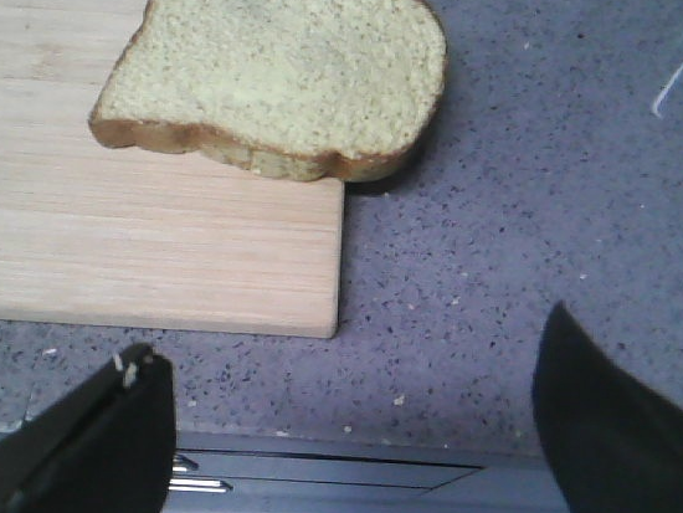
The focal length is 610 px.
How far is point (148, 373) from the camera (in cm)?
10.4
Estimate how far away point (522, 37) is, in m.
0.330
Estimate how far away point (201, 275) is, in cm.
24.3
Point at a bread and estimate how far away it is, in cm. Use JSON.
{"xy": [273, 62], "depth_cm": 27.4}
